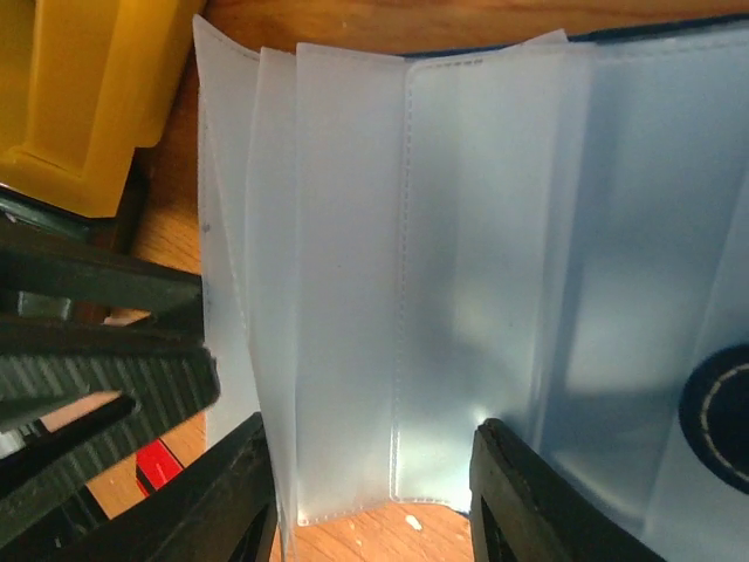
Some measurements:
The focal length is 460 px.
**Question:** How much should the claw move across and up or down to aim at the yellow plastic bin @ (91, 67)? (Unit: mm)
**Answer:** 74 mm to the left and 67 mm up

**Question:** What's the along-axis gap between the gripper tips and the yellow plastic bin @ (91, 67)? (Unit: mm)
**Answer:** 56 mm

